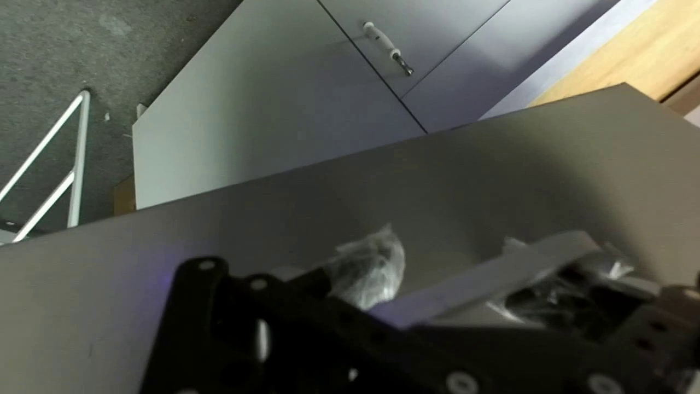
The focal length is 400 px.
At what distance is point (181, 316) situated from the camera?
93mm

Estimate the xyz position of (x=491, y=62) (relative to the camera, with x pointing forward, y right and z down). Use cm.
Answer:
(45.6, 15.7, -15.5)

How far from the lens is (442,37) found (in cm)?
49.8

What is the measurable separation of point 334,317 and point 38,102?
115.9 centimetres

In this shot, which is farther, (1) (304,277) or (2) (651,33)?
(2) (651,33)

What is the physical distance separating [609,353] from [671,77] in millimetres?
547

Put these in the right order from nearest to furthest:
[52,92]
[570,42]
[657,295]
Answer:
[657,295] < [570,42] < [52,92]

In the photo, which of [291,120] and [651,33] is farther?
[291,120]

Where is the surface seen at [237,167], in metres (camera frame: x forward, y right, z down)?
(0.640, -0.185, -0.049)

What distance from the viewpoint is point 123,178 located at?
1168mm

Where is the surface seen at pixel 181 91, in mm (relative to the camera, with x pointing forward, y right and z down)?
(831, -354, -221)

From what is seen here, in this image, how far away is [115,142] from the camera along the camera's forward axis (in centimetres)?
108.4

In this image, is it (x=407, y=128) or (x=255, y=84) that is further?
(x=255, y=84)

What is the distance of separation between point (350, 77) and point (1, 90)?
33.92 inches

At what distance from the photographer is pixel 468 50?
0.477m

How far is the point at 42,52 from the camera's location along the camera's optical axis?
34.63 inches

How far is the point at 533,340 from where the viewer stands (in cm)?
9.1

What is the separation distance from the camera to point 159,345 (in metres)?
0.085

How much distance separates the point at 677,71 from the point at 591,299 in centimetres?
49.5

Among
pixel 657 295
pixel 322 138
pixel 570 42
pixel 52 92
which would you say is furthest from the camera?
pixel 52 92

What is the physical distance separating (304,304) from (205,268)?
0.033m

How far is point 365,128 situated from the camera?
51.7 centimetres

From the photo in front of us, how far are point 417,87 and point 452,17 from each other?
0.099 meters
